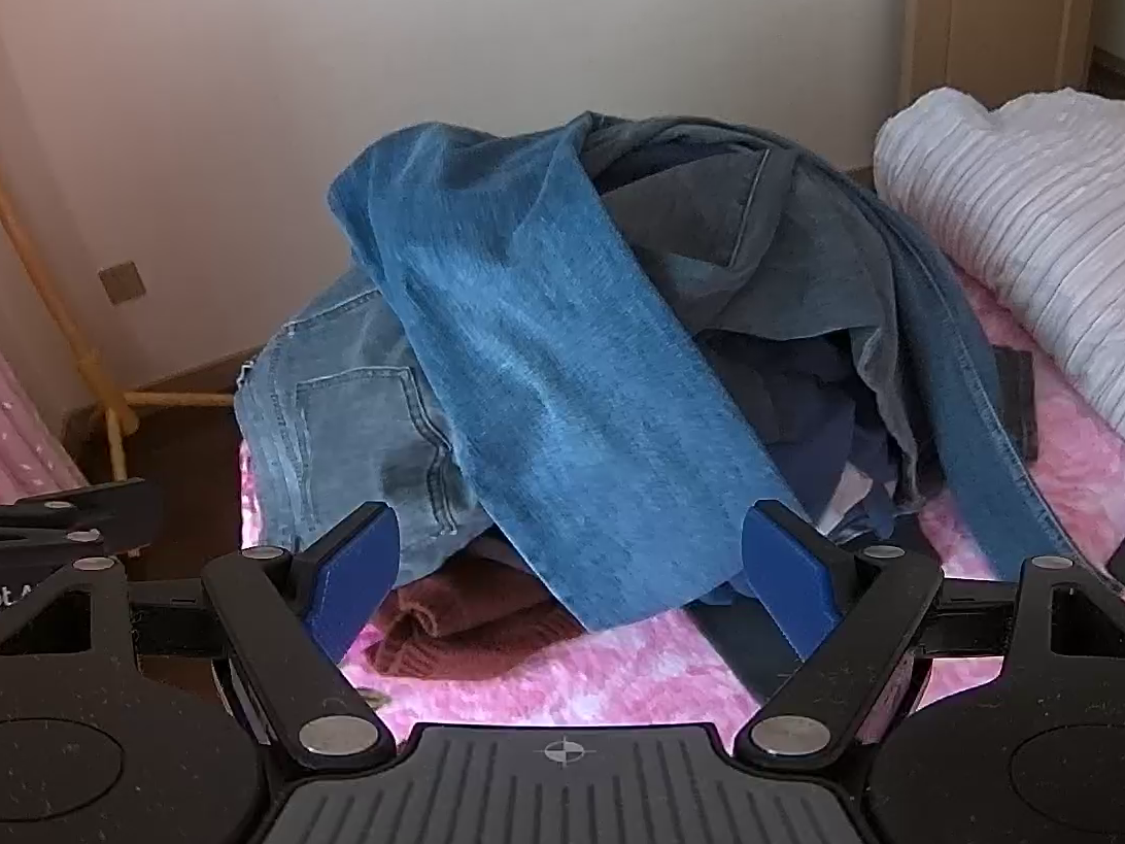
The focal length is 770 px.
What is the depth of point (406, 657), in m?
0.532
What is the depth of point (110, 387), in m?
1.418
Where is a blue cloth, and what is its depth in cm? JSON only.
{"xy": [505, 357], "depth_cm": 47.0}
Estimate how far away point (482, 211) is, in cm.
48.7
